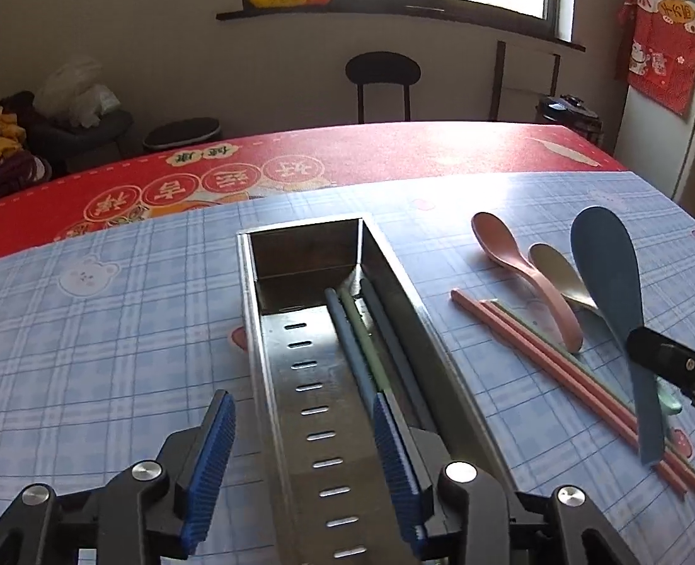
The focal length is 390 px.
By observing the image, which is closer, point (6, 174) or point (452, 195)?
point (452, 195)

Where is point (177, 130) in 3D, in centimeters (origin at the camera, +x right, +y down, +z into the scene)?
(-48.7, -45.3, 100.0)

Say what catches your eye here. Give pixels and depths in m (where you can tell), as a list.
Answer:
- stool (383,75): 1.133 m
- long steel utensil tray (269,383)
- red tablecloth (367,162): 0.458 m

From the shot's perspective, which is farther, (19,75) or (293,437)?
(19,75)

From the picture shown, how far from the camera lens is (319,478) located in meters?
0.17

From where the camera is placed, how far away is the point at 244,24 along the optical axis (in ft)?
3.17

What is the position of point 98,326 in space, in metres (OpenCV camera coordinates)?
(-0.180, 0.031, 0.239)

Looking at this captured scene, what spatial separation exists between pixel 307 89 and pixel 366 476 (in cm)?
122.9

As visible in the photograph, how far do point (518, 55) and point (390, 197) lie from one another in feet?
4.64

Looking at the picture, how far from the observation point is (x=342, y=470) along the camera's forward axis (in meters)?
0.17

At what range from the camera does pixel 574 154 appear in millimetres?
559

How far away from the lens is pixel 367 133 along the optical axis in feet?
1.78

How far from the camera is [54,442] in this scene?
0.17 m

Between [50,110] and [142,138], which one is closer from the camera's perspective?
[50,110]

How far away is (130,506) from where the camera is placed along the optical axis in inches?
2.22

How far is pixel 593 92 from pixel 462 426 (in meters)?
2.06

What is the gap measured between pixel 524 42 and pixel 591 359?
1576 millimetres

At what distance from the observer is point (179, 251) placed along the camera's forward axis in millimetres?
311
